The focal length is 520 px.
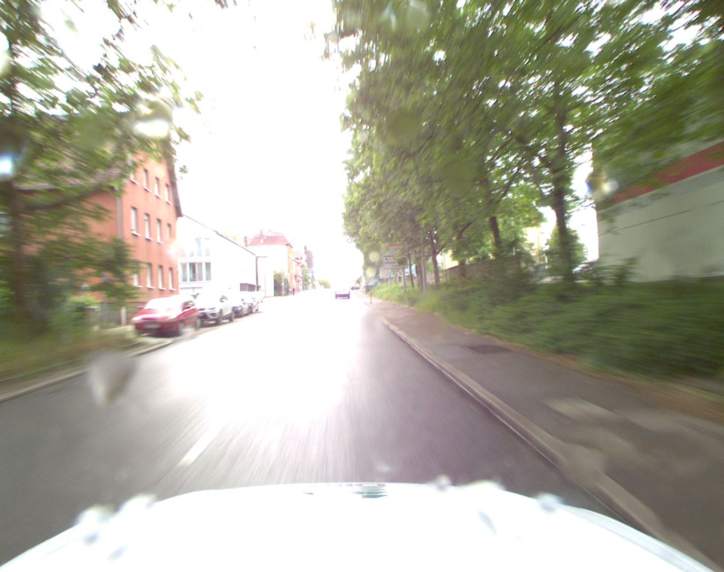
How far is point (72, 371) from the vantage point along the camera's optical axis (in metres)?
9.29

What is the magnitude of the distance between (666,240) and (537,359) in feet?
51.6

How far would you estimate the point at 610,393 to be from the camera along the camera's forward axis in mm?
6568

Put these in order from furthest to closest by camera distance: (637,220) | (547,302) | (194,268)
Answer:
(194,268) → (637,220) → (547,302)

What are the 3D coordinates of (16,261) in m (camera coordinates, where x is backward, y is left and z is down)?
(-12.23, 8.44, -0.58)

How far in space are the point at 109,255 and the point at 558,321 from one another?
10.9 metres

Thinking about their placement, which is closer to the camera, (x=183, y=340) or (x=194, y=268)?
(x=183, y=340)

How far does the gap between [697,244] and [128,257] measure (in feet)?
64.8

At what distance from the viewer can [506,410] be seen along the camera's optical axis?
612 cm

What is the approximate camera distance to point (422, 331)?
16314 millimetres

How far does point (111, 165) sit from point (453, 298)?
12.7 meters

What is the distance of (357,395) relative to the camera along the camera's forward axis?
24.2 ft

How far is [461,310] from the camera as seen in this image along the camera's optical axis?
18474 mm

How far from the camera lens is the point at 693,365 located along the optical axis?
6942 mm

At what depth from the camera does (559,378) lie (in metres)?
7.75

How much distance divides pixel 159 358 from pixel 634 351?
9.23 m

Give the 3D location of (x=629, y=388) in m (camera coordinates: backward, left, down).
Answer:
(-6.84, -3.40, 1.30)

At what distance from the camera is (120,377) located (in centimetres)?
914

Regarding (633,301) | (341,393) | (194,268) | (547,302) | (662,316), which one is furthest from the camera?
(194,268)

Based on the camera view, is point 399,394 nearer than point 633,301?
Yes

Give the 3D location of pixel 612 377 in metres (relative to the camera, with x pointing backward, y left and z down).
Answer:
(-7.54, -3.52, 1.28)

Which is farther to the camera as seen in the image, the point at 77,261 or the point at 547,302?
the point at 77,261

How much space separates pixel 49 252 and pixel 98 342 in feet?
11.2
